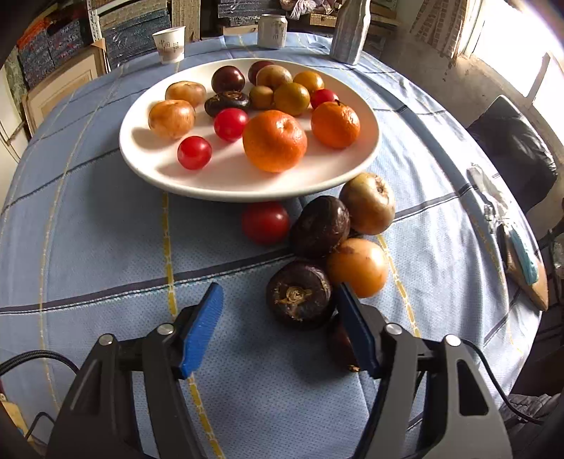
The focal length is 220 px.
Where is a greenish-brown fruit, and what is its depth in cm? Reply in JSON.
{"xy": [367, 203], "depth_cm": 13.0}
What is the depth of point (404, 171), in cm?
20.1
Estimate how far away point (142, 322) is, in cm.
11.4
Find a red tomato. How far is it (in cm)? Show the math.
Position in the image: (265, 221)
Endpoints: (242, 224), (290, 222)
Span in the image = √((290 − 242)² + (224 − 222)²) = 48 px
True span ≈ 3.1 cm
Depth = focal length × true span ÷ span in the image = 220 × 3.1 ÷ 48 = 14.2 cm
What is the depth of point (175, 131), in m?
0.158
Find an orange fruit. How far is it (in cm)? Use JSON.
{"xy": [357, 267], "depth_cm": 11.7}
